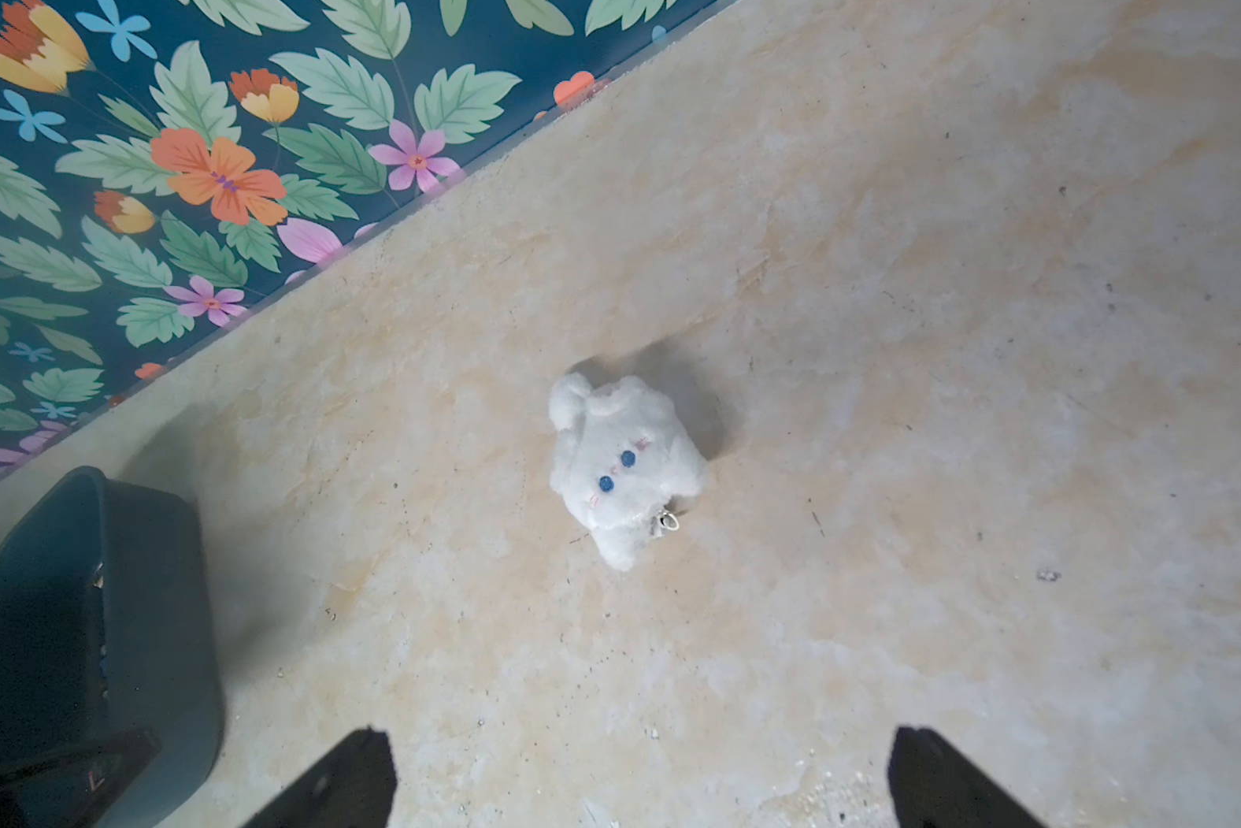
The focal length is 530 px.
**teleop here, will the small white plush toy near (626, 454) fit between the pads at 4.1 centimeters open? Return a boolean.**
false

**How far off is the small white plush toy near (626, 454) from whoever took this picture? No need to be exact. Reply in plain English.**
The distance from the camera to the small white plush toy near (626, 454) is 24 centimeters.

